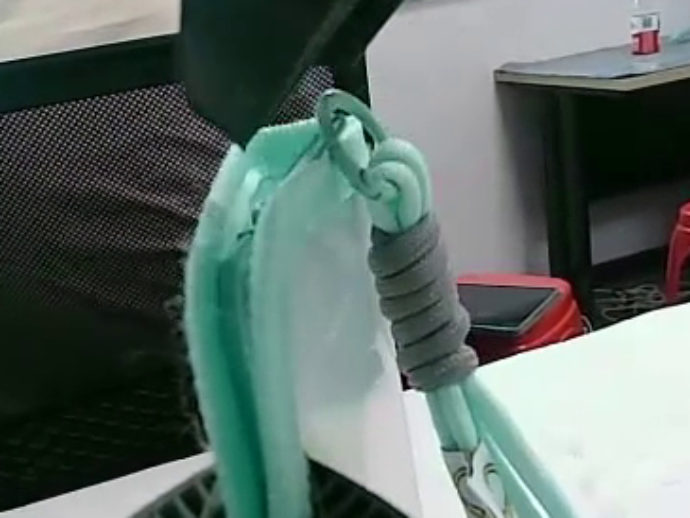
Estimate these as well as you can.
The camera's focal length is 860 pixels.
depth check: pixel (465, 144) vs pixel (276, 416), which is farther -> Pixel (465, 144) is more distant.
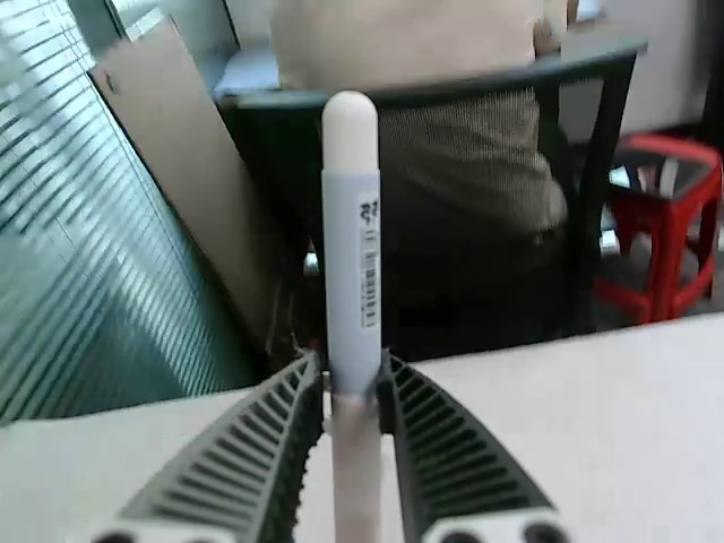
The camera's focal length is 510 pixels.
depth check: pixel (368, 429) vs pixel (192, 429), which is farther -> Pixel (192, 429) is more distant.
